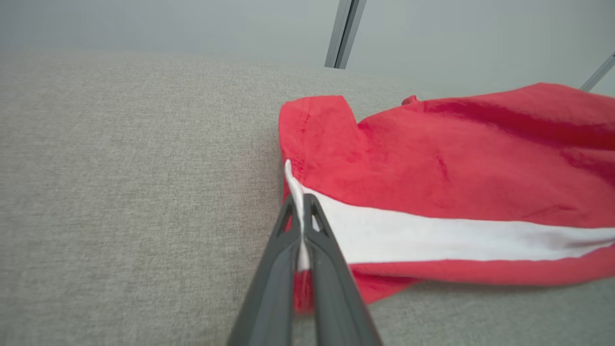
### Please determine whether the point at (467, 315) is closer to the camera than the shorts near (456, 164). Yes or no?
Yes.

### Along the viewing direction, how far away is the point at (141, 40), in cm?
49.2 cm.

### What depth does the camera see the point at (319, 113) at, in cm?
16.6 cm.

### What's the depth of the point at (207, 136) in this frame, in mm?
171 mm.

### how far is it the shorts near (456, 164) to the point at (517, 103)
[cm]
8.5 cm.

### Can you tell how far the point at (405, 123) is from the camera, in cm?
17.9 cm.

